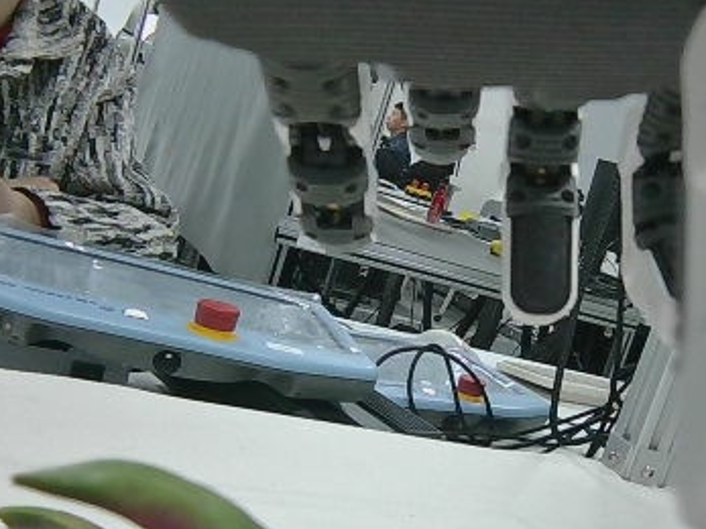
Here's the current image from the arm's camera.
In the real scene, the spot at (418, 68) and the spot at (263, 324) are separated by 606 millimeters, point to point.
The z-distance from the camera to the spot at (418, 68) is 101 millimeters.
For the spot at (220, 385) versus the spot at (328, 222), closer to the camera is the spot at (328, 222).
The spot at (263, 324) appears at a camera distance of 699 millimeters.
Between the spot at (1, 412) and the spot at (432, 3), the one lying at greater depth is the spot at (1, 412).
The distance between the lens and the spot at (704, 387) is 71 millimeters.
